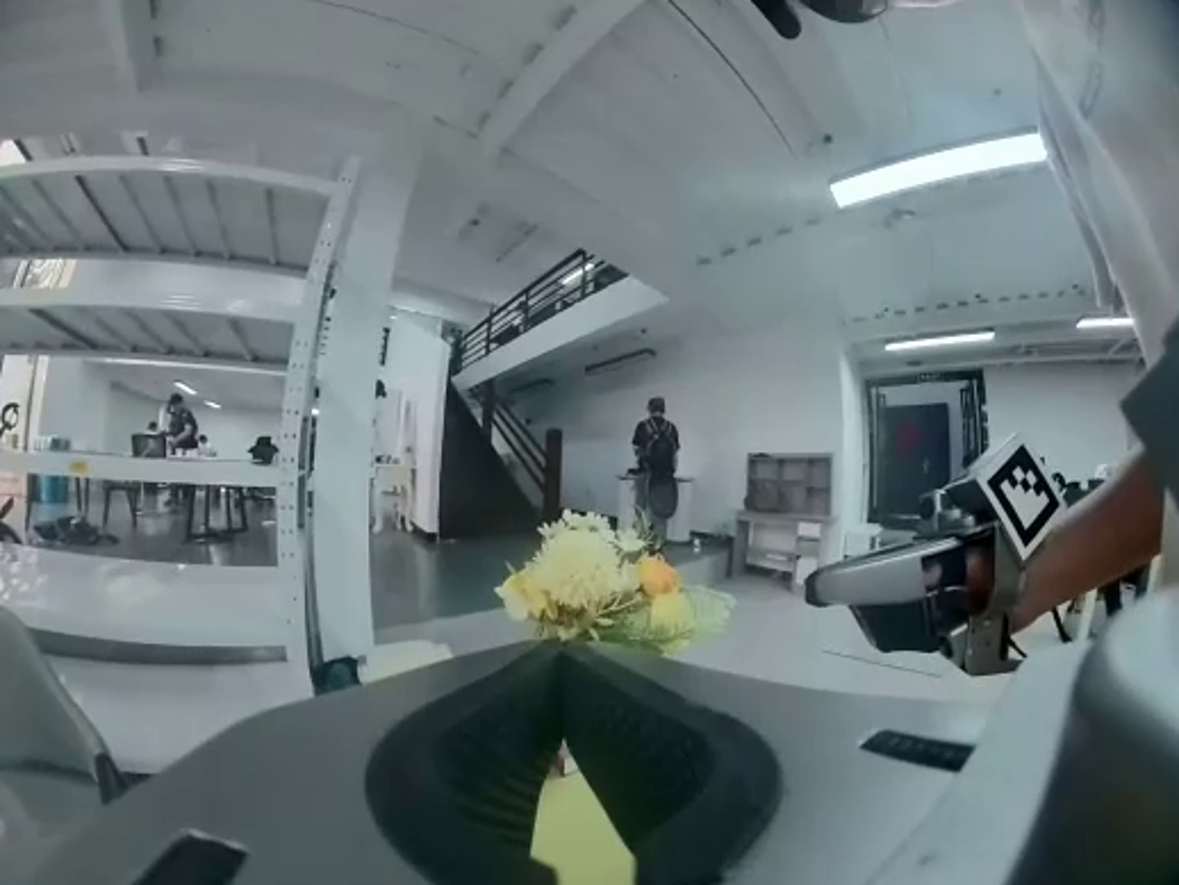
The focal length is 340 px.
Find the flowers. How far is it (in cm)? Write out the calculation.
Location: (590, 574)
Edges: (539, 547), (682, 648)
Span in pixels = √((682 - 539)² + (648 - 547)²) = 175 px
Actual span ≈ 13.0 cm
Depth = focal length × actual span / span in pixels = 340 × 13.0 / 175 = 25.3 cm
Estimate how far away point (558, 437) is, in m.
4.348
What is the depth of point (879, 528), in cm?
298.7
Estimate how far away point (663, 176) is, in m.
1.765
